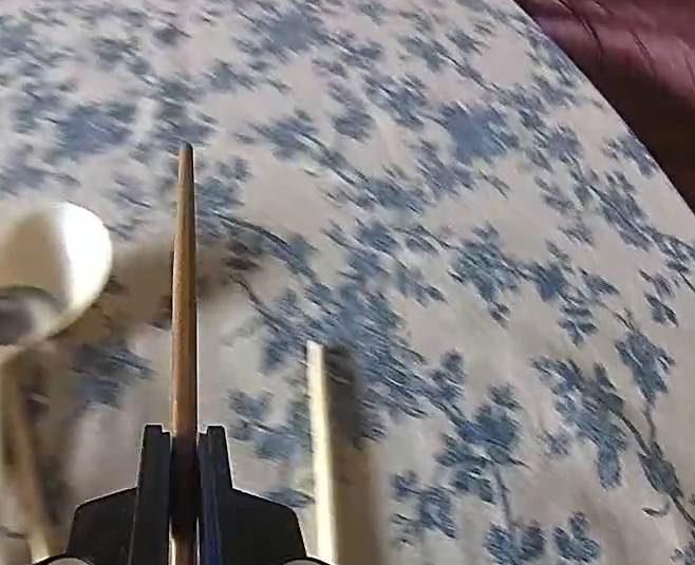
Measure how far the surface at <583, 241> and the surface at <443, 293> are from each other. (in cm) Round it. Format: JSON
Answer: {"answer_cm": 9}
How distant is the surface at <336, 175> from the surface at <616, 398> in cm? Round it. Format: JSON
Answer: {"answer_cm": 18}
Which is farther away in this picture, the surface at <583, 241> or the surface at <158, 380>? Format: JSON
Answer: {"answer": "surface at <583, 241>"}
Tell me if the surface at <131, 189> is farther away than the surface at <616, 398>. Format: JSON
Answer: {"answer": true}
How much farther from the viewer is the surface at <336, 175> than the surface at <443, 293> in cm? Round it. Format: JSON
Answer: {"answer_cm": 5}
